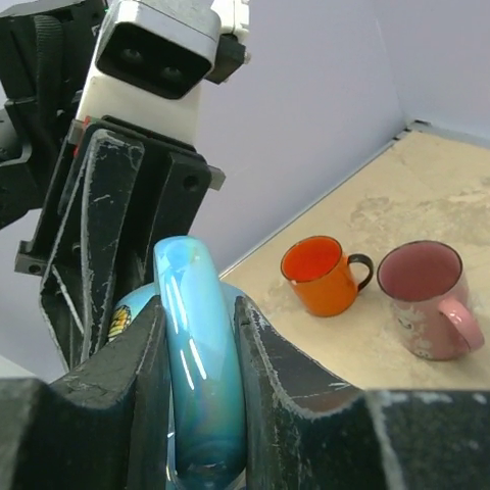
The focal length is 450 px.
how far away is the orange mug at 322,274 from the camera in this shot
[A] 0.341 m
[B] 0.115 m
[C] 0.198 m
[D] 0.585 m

[D] 0.585 m

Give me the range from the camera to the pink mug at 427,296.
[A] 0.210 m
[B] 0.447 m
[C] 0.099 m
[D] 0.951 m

[B] 0.447 m

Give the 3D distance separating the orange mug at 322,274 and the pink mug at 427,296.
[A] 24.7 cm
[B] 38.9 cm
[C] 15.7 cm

[C] 15.7 cm

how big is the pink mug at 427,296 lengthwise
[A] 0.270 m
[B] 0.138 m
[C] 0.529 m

[B] 0.138 m

